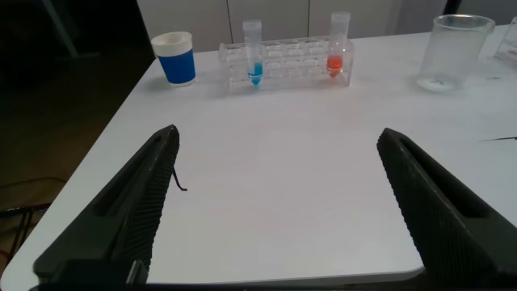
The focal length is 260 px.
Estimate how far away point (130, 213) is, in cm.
7.2
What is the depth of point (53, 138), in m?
1.86
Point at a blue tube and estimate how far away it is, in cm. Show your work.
Pixel: (254, 52)
Edges: (251, 20), (253, 83)
Size in pixels = sqrt((253 - 251)**2 + (83 - 20)**2) = 63 px
True size ~ 10.6 cm
Depth = focal length * true size / size in pixels = 260 * 10.6 / 63 = 43.7 cm
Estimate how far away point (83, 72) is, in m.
2.72
